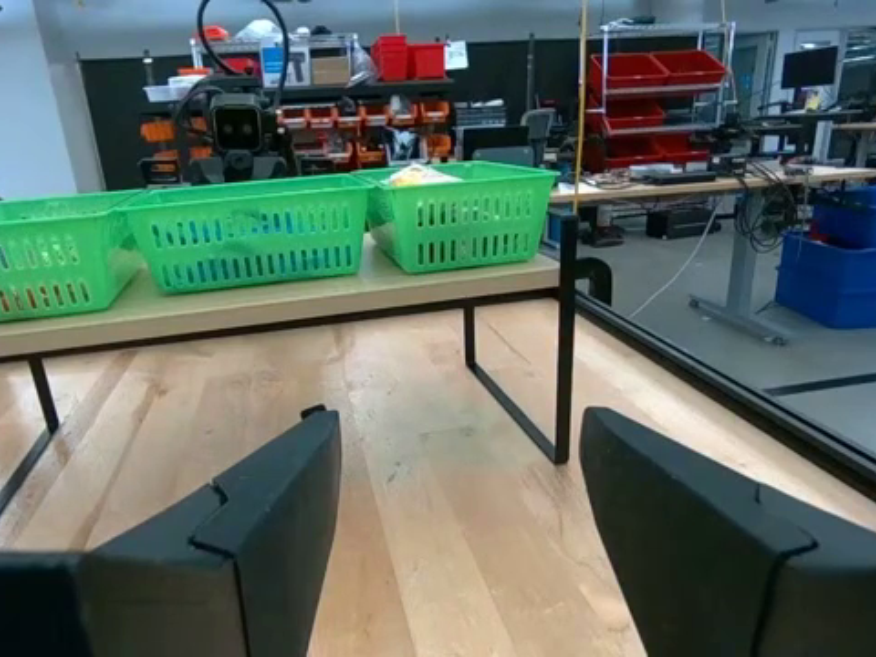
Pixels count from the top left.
the green tray located at <4, 261> horizontal side vs hand:
left
tool tip to the green tray located at <4, 261> along axis:
21.5 centimeters
